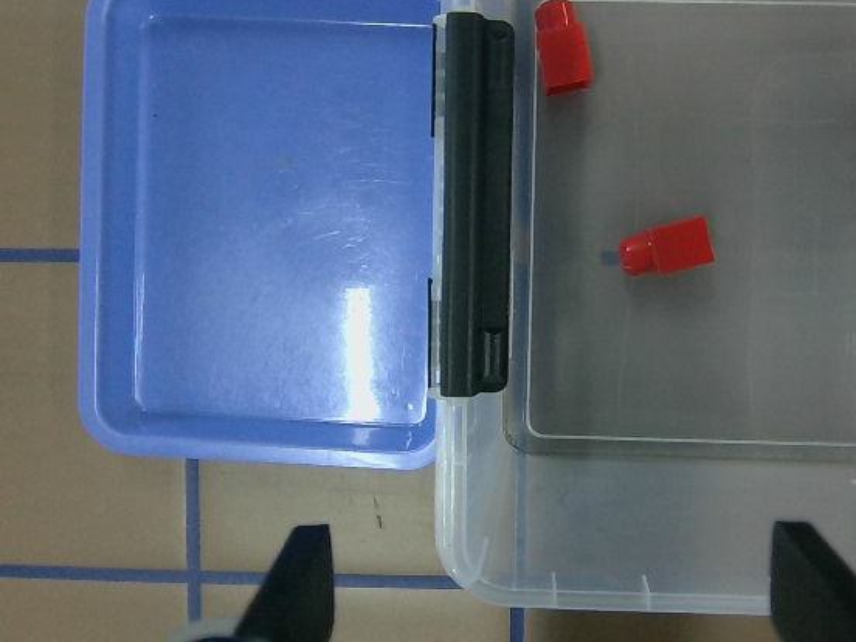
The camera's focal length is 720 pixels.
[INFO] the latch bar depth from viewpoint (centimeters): 33.7
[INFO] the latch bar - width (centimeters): 3.2
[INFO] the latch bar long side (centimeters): 17.6
